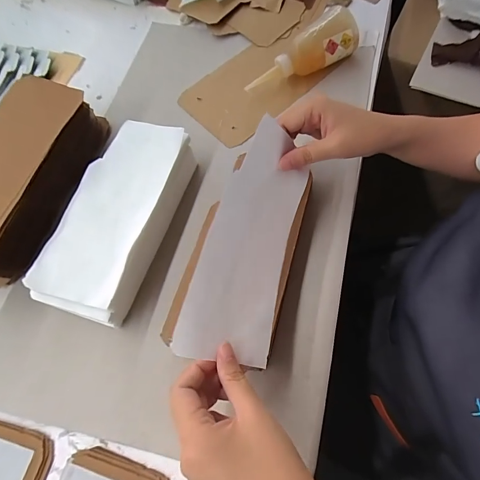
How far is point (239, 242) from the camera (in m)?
0.296
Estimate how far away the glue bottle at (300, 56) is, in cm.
47.7
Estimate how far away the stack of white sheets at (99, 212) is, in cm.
37.8
